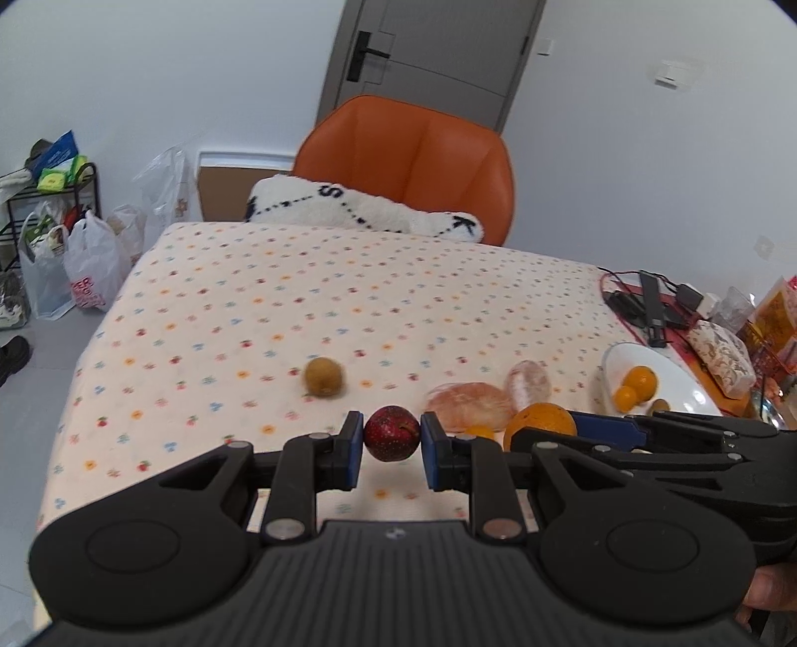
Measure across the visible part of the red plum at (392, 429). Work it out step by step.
Physical span ≈ 2.3 cm
Opposite edges: (392, 405), (392, 462)
Span in the image = 462 - 405 = 57 px
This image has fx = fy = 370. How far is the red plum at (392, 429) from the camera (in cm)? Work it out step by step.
Distance from the camera = focal length × physical span / span in the image = 370 × 2.3 / 57 = 14.9 cm
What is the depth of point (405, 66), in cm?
129.4
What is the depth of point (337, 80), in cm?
127.0
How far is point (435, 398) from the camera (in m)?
0.249
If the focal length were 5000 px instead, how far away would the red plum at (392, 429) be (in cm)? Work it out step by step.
Distance from the camera = focal length × physical span / span in the image = 5000 × 2.3 / 57 = 201.8 cm
